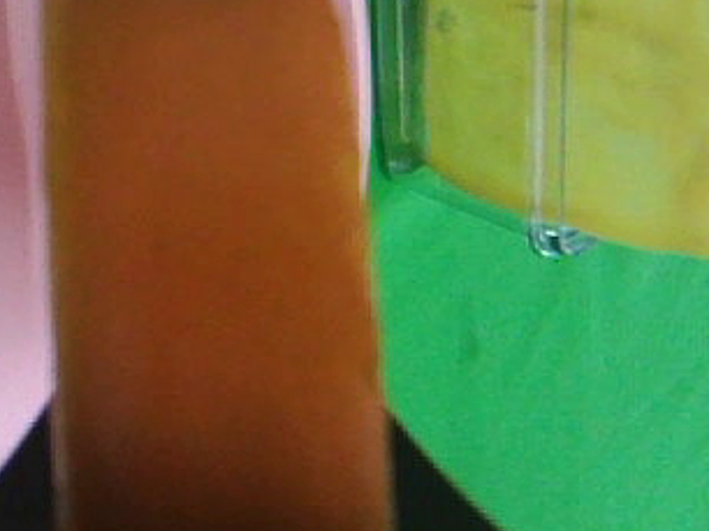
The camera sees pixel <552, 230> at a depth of 25.0 cm.
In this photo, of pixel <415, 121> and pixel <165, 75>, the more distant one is pixel <415, 121>.
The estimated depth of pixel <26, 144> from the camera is 18.8 cm.
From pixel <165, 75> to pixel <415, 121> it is 21.4 cm.
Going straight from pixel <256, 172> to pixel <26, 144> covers 13.3 cm.
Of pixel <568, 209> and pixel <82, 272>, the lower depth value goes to pixel <82, 272>.
